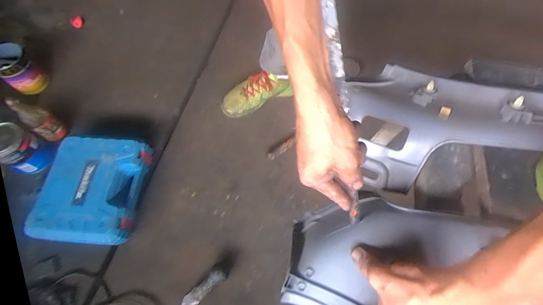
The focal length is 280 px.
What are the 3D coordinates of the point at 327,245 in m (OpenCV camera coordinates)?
(0.074, 0.123, 0.369)

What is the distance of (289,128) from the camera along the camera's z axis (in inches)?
33.54

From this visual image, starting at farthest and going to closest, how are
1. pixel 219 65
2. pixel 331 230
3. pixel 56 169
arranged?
pixel 219 65 → pixel 56 169 → pixel 331 230

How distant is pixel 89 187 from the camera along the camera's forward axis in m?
0.708

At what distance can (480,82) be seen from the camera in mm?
438

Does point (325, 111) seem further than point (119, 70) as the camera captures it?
No

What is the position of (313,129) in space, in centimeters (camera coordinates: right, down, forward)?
(4.0, -2.2, 26.9)

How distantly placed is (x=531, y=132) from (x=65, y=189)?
0.950 m

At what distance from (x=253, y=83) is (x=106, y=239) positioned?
1.867ft

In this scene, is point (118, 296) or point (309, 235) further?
point (118, 296)

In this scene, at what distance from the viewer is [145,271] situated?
69.4cm

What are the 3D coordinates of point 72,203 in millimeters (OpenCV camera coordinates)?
(-498, 127, 700)

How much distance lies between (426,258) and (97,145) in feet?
2.602

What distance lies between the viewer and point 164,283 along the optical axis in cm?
68.5

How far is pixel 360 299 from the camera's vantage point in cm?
33.8

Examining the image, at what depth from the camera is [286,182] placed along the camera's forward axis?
79.4 centimetres

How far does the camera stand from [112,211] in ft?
2.258

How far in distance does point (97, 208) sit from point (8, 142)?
0.308m

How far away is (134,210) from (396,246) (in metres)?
0.635

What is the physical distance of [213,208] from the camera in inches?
30.14

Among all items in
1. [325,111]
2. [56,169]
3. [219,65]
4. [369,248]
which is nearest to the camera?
[325,111]

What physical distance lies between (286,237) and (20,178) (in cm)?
76.4

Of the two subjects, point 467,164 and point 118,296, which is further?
point 118,296
